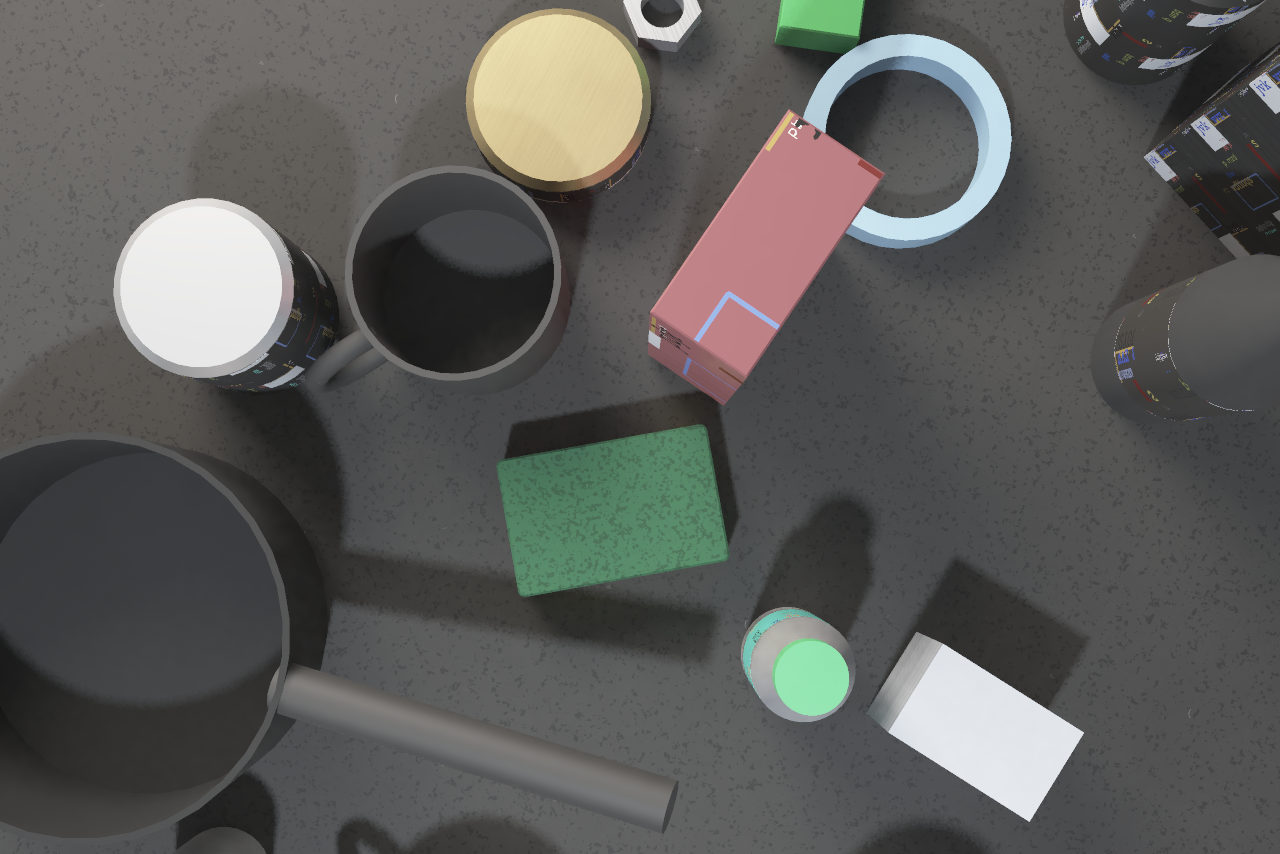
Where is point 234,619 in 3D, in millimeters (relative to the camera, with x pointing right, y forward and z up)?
(-190, 770, -90)

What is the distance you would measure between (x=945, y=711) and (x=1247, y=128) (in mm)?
273

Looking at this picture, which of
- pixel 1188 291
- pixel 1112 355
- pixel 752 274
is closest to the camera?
pixel 752 274

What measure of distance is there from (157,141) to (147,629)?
23.1cm

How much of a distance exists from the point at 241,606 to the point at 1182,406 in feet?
1.417

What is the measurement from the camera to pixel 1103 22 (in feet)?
2.402

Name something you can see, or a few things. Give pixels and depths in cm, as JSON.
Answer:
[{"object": "can", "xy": [559, 104], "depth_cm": 75.0}, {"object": "sponge", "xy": [612, 510], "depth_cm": 74.4}]

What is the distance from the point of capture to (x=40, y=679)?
0.768 meters

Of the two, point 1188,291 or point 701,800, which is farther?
point 701,800

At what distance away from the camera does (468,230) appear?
779 millimetres

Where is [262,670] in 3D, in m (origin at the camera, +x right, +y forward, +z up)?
(-0.176, 0.769, -0.114)

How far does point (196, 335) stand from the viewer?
0.670 m

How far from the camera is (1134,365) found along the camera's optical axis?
71.3 centimetres

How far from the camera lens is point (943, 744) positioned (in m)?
0.704

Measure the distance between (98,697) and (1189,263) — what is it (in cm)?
55.3

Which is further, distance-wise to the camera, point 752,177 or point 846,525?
point 846,525

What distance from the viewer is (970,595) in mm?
774

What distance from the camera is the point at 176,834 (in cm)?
76.9
